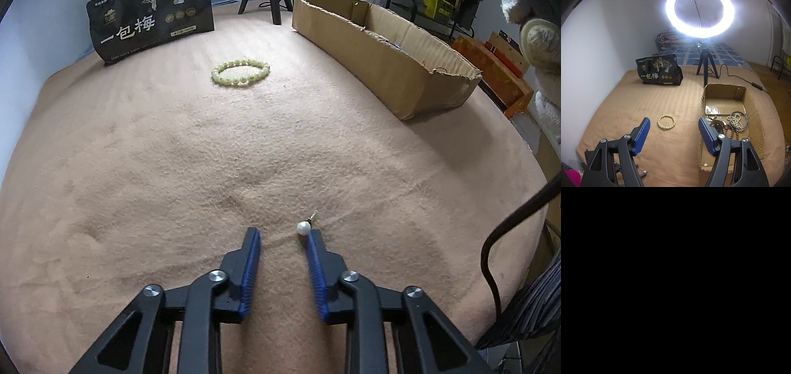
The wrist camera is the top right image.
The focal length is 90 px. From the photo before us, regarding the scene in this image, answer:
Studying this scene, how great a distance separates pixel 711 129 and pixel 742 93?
0.278m

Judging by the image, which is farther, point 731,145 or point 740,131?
point 740,131

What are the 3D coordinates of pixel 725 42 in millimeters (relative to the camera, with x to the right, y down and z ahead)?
(873, -915, 1131)

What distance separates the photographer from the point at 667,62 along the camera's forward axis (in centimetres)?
37.4

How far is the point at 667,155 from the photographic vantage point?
0.202 m

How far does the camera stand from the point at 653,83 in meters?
0.460

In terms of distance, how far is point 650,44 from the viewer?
92.1 cm

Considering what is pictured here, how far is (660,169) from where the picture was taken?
0.563 feet

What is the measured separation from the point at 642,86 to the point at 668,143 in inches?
13.64

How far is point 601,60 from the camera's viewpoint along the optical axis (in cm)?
40.9

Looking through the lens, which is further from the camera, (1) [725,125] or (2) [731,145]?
(1) [725,125]

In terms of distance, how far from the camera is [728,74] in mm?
423

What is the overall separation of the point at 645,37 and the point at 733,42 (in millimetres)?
1410

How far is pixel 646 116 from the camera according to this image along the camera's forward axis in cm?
31.5

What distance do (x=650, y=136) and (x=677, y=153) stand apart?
4.01 inches

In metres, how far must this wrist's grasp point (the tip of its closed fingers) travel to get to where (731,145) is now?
0.087

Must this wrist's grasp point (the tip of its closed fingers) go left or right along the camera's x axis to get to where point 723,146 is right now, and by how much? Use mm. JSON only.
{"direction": "right", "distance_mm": 41}

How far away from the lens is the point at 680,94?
0.370 meters

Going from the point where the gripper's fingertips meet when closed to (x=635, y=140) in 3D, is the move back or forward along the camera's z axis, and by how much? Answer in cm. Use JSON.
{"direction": "back", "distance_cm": 6.0}

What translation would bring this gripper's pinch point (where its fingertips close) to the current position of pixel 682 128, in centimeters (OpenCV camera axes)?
(2.4, 6.4, 12.8)

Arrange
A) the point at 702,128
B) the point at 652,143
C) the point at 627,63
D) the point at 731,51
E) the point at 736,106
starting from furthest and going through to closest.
1. the point at 731,51
2. the point at 627,63
3. the point at 736,106
4. the point at 652,143
5. the point at 702,128

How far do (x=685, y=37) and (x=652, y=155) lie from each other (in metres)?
1.150

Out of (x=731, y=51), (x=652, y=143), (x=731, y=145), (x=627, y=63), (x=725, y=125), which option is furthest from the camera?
(x=731, y=51)

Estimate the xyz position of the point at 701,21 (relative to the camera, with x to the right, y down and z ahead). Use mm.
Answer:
(102, -277, 233)

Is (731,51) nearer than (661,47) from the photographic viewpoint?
Yes

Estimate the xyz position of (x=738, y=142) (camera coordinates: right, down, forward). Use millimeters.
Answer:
(65, 47, 63)

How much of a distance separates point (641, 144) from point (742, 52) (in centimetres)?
187.1
